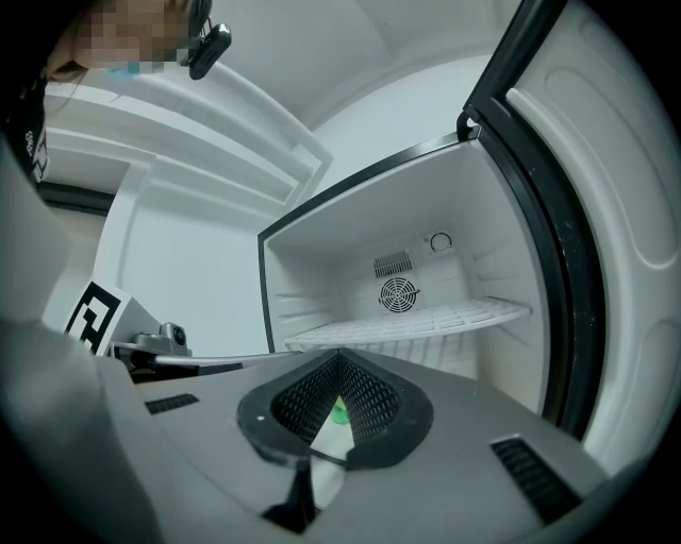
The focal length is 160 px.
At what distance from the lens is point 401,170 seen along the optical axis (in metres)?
0.17

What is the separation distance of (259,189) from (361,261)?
1.08 metres

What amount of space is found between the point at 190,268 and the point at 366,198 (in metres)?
0.87

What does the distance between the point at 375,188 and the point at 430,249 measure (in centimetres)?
21.1

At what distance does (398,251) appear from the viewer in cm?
36.7

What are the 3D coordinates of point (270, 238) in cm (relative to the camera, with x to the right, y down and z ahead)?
(-13.3, -6.4, 28.8)

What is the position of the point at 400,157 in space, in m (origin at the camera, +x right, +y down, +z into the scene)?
(0.075, -0.143, 0.169)

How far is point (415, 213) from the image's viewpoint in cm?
27.0

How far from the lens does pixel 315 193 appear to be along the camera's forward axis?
3.252ft

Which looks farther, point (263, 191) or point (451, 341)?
point (263, 191)

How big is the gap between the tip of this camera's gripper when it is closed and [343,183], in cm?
20.6

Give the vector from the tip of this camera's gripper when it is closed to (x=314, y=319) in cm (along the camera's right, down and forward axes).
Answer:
(-5.3, 5.5, 24.8)

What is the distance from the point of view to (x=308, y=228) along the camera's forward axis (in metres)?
0.27

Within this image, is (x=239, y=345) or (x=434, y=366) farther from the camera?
(x=239, y=345)

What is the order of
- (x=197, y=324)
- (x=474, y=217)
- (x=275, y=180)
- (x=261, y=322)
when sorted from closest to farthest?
(x=474, y=217), (x=197, y=324), (x=261, y=322), (x=275, y=180)

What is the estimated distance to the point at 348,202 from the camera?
0.723ft

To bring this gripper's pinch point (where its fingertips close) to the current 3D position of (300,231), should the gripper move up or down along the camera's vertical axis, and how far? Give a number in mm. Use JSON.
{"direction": "up", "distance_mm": 126}

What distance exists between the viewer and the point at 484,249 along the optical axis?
7.87 inches

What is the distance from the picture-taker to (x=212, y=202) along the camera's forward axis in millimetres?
755

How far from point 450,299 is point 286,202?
49.76 inches

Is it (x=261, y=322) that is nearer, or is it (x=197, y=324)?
(x=197, y=324)

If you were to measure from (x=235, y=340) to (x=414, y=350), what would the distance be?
0.82m

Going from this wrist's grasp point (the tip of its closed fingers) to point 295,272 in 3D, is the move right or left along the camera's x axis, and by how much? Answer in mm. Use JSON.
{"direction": "left", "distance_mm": 92}

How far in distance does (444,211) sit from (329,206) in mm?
226

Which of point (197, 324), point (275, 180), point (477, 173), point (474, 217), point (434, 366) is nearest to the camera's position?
point (477, 173)

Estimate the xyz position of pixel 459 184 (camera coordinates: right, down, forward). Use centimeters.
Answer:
(17.5, -13.0, 18.8)

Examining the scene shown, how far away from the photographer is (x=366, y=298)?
0.40m
